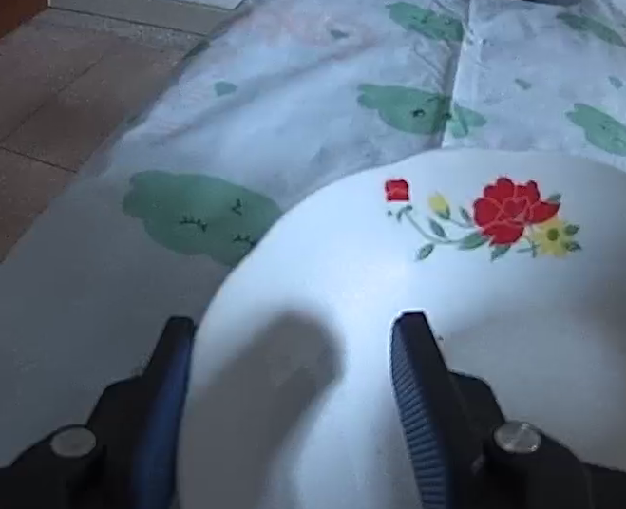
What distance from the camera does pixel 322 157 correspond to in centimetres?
24.6

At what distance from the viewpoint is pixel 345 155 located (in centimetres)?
25.0

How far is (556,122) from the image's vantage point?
0.964 feet

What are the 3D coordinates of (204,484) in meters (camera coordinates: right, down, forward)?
(-0.019, 0.041, 0.096)

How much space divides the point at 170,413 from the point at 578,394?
11.0 cm

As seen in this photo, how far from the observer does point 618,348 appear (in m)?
0.15

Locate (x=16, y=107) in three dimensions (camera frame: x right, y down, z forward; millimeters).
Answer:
(-905, -427, 1565)

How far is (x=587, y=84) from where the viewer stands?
1.102 feet

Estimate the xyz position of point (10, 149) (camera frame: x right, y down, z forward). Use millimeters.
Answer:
(-832, -270, 1426)

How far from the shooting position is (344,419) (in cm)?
13.2

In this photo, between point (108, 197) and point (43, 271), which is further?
point (108, 197)

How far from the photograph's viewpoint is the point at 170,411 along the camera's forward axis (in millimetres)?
95

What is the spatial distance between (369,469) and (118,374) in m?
0.08

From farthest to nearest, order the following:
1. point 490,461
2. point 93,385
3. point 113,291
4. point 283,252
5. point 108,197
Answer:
point 108,197 > point 113,291 > point 93,385 > point 283,252 > point 490,461

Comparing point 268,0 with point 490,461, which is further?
point 268,0

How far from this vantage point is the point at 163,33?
6.428 ft

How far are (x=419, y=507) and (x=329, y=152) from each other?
0.534 feet

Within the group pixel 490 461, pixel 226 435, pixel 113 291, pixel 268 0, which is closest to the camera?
pixel 490 461

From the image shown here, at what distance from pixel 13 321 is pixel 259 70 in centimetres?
18.3

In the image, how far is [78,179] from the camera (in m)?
0.22

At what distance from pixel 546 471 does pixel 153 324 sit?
0.433 ft

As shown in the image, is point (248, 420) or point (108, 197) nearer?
point (248, 420)

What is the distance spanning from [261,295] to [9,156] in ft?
5.05
